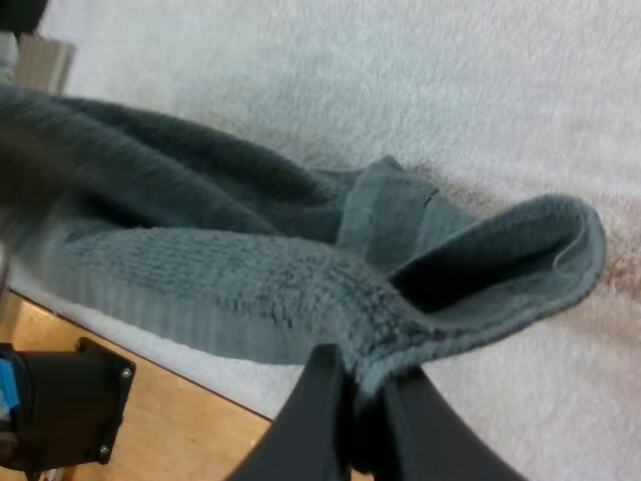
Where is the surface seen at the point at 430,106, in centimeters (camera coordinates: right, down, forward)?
(7.3, -10.2, 43.5)

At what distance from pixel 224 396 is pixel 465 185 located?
24.8 cm

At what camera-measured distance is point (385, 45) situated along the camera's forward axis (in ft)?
1.510

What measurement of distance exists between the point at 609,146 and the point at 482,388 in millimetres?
168

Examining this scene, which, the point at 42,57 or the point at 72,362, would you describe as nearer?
the point at 72,362

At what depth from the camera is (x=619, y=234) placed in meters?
0.363

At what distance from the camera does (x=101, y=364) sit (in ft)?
1.752

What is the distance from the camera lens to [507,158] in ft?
1.319

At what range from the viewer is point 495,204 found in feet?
1.318

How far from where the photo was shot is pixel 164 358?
1.716 feet

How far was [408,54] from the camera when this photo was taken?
0.450 metres

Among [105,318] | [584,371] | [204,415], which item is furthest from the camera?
[105,318]

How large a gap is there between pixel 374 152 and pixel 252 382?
7.85 inches

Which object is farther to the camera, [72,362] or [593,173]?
[72,362]

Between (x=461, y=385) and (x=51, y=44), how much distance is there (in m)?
0.543

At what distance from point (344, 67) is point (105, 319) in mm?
312

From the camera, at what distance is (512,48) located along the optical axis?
0.411 m

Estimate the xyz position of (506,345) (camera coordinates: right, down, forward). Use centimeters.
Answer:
(11.2, 6.0, 38.5)

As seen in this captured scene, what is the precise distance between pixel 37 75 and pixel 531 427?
58.6cm

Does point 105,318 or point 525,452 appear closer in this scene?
point 525,452

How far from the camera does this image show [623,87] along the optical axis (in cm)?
37.3

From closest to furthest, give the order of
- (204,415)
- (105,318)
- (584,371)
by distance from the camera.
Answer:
(584,371), (204,415), (105,318)

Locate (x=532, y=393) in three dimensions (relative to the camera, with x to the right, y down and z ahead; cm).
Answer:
(12.5, 8.7, 37.4)
